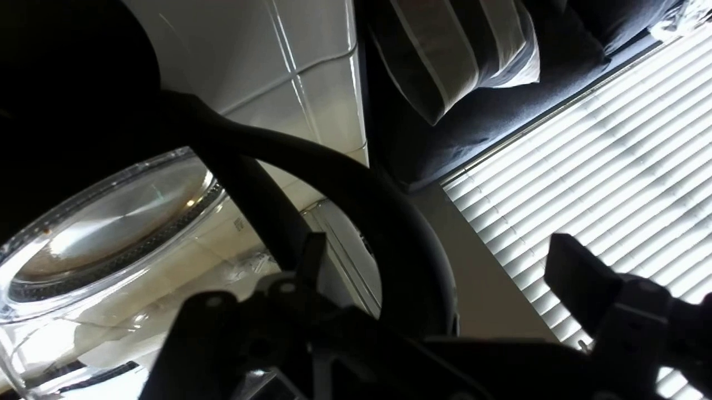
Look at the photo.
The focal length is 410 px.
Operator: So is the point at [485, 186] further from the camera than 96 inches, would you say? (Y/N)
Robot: N
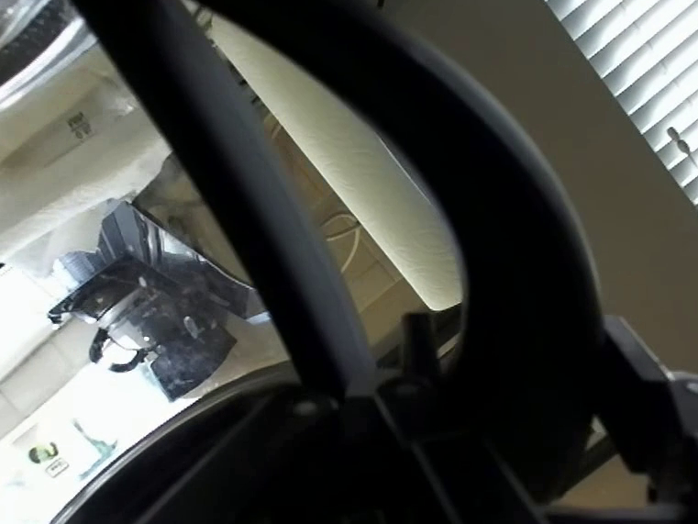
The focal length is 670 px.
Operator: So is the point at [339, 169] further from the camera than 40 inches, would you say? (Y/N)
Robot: N
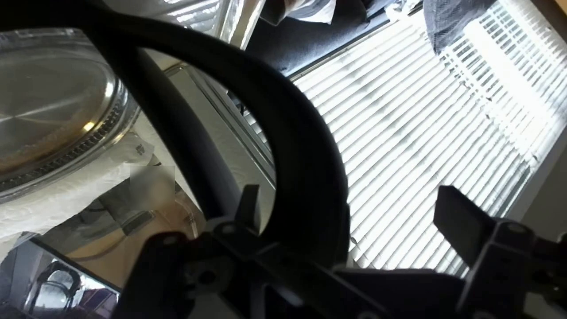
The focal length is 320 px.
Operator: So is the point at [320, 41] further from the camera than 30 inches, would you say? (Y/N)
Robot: Y
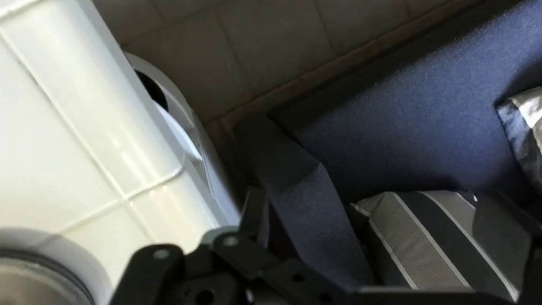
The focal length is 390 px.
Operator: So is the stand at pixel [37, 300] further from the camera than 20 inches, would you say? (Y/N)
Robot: N
